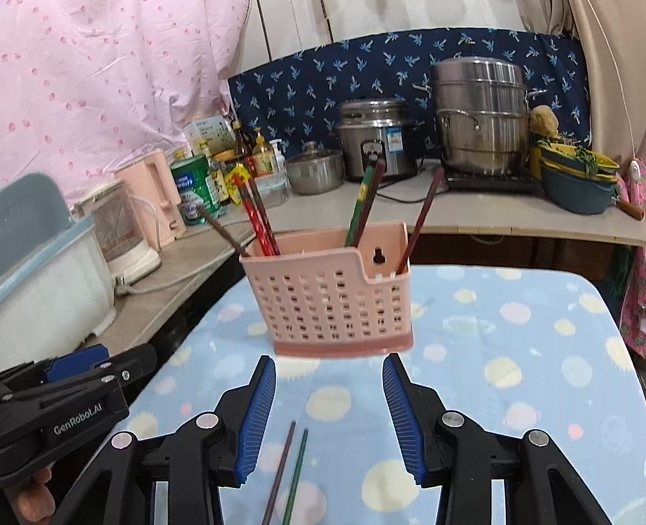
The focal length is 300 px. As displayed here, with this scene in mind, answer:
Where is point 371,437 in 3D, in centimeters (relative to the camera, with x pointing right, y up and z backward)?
(4.8, -17.2, -25.6)

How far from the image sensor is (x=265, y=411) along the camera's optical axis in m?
0.096

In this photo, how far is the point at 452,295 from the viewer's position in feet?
1.395

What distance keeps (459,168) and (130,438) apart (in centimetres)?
86.4

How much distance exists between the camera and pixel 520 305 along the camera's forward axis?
368mm

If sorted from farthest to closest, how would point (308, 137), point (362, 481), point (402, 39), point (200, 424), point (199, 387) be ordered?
point (308, 137) → point (402, 39) → point (199, 387) → point (362, 481) → point (200, 424)

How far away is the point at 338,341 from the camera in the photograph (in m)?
0.356

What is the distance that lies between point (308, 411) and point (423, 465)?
0.271 meters

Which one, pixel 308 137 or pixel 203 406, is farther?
pixel 308 137

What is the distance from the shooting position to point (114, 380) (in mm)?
100

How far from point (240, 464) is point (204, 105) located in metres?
1.297

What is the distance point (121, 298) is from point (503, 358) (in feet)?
2.189

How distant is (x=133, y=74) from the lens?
2.191 ft

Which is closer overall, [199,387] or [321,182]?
[199,387]

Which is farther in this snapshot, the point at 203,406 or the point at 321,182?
the point at 321,182

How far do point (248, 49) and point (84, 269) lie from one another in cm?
123.4

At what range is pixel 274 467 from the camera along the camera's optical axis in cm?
24.4

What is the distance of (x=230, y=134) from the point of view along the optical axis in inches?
46.65

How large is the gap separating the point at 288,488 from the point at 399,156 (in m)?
0.862

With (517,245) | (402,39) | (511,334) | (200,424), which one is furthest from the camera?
(402,39)

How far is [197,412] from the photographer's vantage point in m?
0.319

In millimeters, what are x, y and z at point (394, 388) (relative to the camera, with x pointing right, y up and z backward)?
(26, -45, -98)

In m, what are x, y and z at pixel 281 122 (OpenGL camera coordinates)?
(-0.179, 0.607, -1.184)
